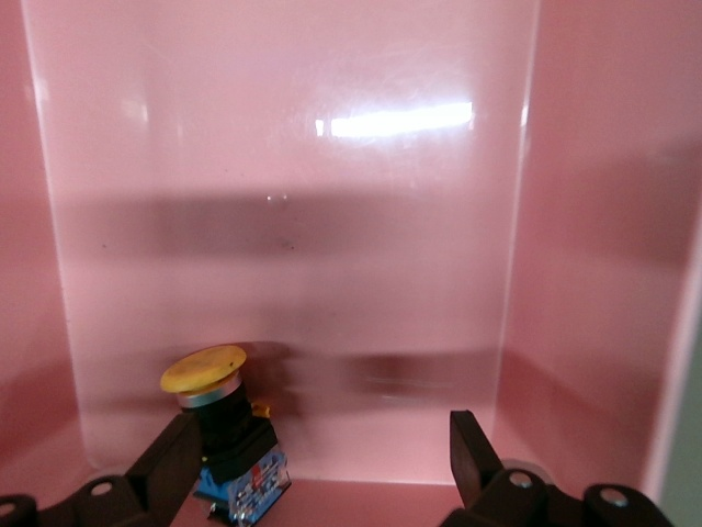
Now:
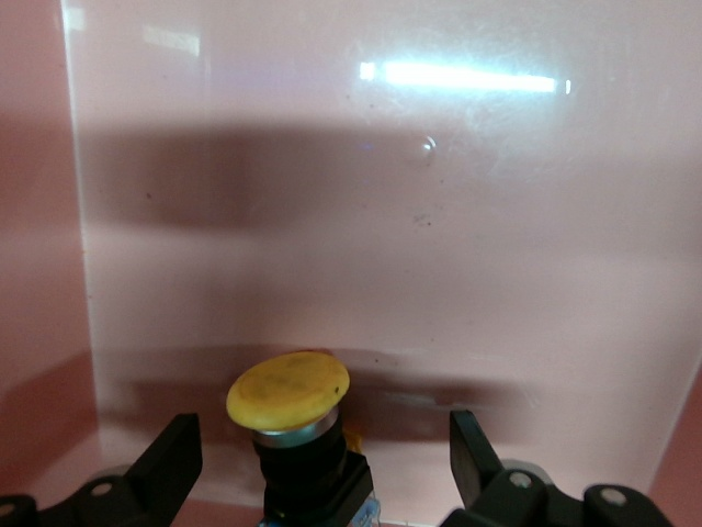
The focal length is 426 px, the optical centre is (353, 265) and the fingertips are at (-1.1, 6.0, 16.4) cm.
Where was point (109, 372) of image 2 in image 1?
[85, 375]
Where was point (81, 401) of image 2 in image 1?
[66, 398]
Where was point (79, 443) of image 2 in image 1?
[64, 429]
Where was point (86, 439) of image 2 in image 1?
[69, 427]
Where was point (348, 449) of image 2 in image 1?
[255, 414]
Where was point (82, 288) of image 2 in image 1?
[63, 314]
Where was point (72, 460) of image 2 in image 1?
[60, 441]
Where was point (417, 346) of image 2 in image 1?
[300, 334]
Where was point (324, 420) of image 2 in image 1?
[225, 386]
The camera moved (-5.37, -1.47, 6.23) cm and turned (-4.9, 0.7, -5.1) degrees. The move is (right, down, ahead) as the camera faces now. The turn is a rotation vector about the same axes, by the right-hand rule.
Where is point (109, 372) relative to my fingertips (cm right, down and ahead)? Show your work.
Same point in image 1: (85, 375)
Lens distortion: small
Without the rotation = (85, 375) rotated by (4.9, -0.7, 5.1) degrees = (75, 314)
Shift in y = 314 - 372 = -58 px
Pixels from centre = 314 - 265 = 49 px
Depth = (focal length * move down - pixels from centre * move ahead) / shift = (426 * (-1.47) - 49 * 6.23) / (-58) = (-626.22 - 305.27) / (-58) = -931.49 / (-58) = 16.1 cm
Right of the camera = (x - centre x) * depth / focal length = (109 - 353) * 16.1 / 426 = -9.2 cm
Down from the camera = (y - centre y) * depth / focal length = (372 - 265) * 16.1 / 426 = 4.0 cm
From the fingertips = (right, down, depth) - fingertips = (-9.2, 4.0, 16.1) - (-1.1, 6.0, 16.4) = (-8.1, -2.0, -0.3) cm
If I closed now, would that point be between the fingertips? no
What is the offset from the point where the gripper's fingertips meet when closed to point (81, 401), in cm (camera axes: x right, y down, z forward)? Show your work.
Same point in image 1: (66, 398)
Lens distortion: small
Without the rotation = (66, 398) rotated by (4.9, -0.7, 5.1) degrees = (55, 334)
Shift in y = 334 - 401 = -67 px
Pixels from centre = 334 - 265 = 69 px
Depth = (focal length * move down - pixels from centre * move ahead) / shift = (426 * (-1.47) - 69 * 6.23) / (-67) = (-626.22 - 429.87) / (-67) = -1056.09 / (-67) = 15.8 cm
Right of the camera = (x - centre x) * depth / focal length = (81 - 353) * 15.8 / 426 = -10.1 cm
Down from the camera = (y - centre y) * depth / focal length = (401 - 265) * 15.8 / 426 = 5.0 cm
From the fingertips = (right, down, depth) - fingertips = (-10.1, 5.0, 15.8) - (-1.1, 6.0, 16.4) = (-9.0, -1.0, -0.6) cm
If I closed now, would that point be between the fingertips? no
